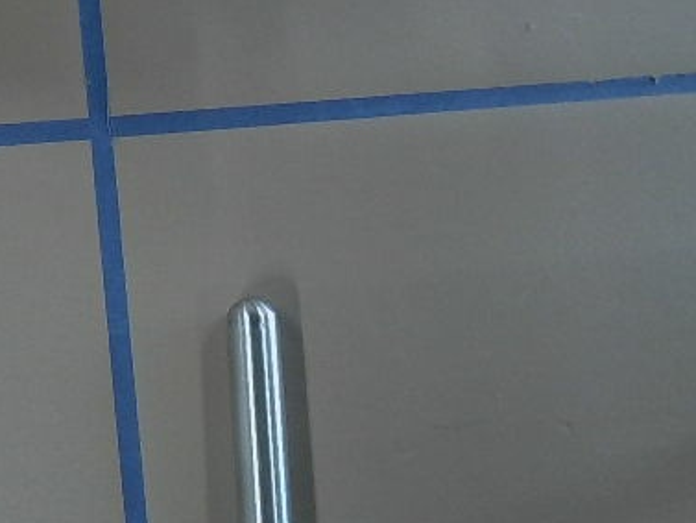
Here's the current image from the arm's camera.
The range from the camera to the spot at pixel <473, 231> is 0.414 m.
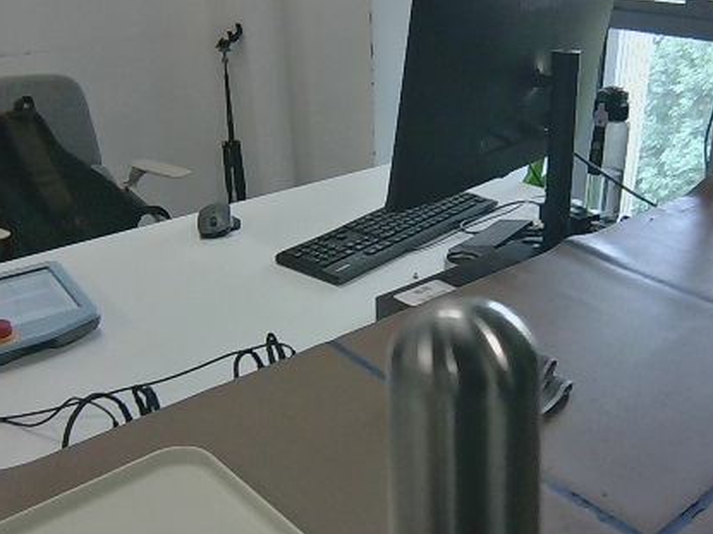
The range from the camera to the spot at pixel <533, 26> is 1.159 m.
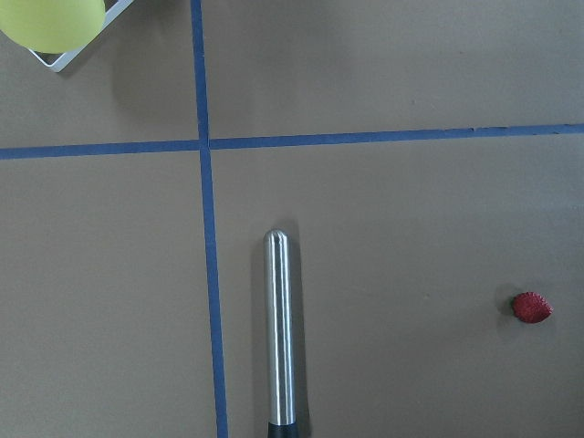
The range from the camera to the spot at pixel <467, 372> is 0.417 m.
